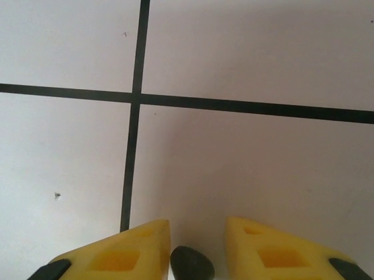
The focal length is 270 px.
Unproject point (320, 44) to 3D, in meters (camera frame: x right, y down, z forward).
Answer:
(0.043, -0.031, 0.084)

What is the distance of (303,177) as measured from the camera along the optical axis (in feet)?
0.284

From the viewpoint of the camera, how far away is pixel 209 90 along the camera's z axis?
0.094 m

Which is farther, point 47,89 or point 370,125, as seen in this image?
point 47,89

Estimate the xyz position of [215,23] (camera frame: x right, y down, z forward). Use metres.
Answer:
(0.010, -0.041, 0.092)

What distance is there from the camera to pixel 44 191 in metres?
0.115

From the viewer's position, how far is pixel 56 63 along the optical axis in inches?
4.39

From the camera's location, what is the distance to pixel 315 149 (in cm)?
8.5

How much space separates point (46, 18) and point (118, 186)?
0.078 meters

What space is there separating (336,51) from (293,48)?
0.51 inches

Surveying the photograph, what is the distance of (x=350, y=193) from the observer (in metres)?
0.083

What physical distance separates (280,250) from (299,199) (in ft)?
0.076

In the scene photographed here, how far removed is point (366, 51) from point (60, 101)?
4.48 inches

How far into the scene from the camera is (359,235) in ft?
0.271

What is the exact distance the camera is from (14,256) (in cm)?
12.1

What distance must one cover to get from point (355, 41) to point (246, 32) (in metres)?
0.034

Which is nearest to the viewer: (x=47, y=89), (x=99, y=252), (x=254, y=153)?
(x=99, y=252)

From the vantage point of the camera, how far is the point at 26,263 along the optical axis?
0.391ft

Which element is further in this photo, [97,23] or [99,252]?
[97,23]

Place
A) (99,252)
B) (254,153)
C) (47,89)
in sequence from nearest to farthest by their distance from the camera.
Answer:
(99,252)
(254,153)
(47,89)

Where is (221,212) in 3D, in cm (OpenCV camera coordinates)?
(1.2, 2.6, 9.4)

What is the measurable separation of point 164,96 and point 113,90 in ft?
0.070

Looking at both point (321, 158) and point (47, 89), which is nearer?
point (321, 158)
